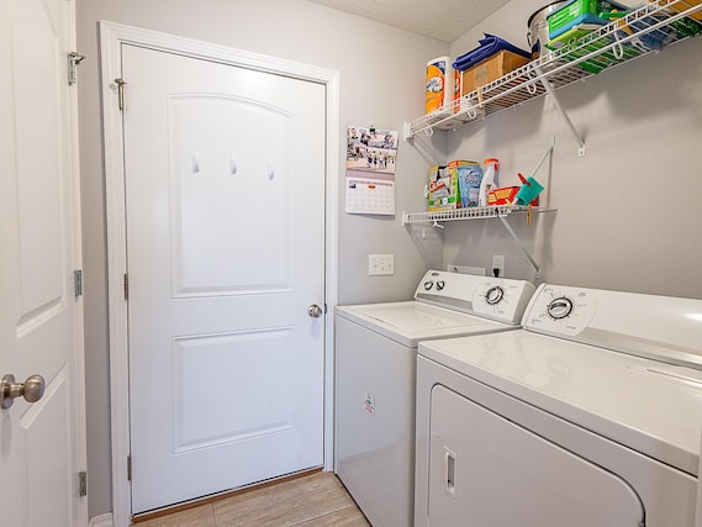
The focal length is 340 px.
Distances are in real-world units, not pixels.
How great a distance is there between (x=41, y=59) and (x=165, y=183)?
2.02 ft

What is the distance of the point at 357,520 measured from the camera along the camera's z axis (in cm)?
159

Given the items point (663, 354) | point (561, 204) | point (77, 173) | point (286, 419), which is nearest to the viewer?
point (663, 354)

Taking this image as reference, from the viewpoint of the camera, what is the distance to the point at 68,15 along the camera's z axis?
126 centimetres

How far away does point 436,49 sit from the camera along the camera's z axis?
2165mm

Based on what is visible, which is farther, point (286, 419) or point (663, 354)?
point (286, 419)

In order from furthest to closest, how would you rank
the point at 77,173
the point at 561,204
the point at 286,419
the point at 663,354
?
the point at 286,419, the point at 561,204, the point at 77,173, the point at 663,354

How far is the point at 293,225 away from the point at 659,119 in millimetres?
1525

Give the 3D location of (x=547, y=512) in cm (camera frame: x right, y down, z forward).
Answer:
(44, 57, 81)

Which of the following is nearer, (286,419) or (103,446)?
(103,446)

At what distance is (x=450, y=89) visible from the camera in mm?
1864

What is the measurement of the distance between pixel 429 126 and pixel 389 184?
38cm

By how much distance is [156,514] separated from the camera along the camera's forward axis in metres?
1.56

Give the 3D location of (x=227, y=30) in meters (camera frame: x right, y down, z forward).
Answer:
(-0.59, -1.11, 1.61)

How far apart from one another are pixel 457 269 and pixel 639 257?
888mm

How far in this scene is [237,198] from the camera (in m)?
1.67

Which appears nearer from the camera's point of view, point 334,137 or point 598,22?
point 598,22

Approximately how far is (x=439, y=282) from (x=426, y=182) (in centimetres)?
64

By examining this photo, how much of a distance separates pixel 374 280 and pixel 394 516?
113 cm

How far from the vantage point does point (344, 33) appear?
189cm

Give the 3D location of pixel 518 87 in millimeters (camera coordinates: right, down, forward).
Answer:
(703, -744, 1490)

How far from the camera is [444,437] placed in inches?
43.7

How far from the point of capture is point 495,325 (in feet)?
4.91
